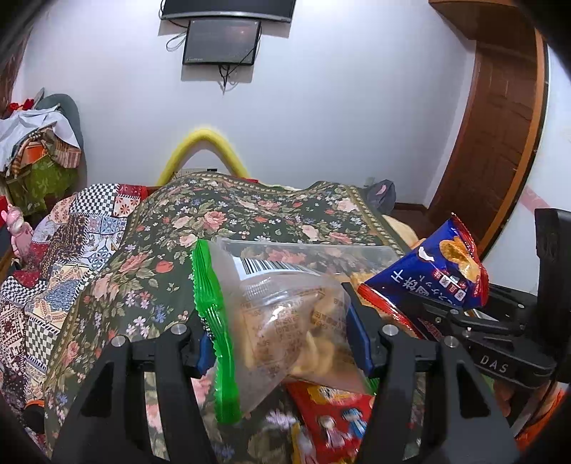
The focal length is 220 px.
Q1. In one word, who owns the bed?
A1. Unknown

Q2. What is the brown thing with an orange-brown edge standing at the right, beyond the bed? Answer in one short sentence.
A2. It is a wooden door.

Q3. How far is the floral bedspread at [221, 213] from the spot at [397, 129], in m?
A3. Somewhere around 1.607 m.

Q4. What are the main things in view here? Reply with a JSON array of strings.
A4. ["bed with a patterned cover", "container", "snack packets", "black gripper", "wall-mounted screens", "door", "pile of clothes", "pink soft toy"]

